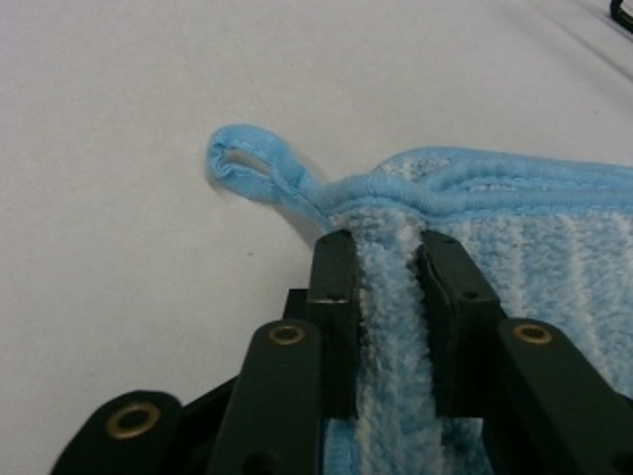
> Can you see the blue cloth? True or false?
true
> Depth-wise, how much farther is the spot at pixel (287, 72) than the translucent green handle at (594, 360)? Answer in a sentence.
I'd need a view that shows the translucent green handle, and this one doesn't.
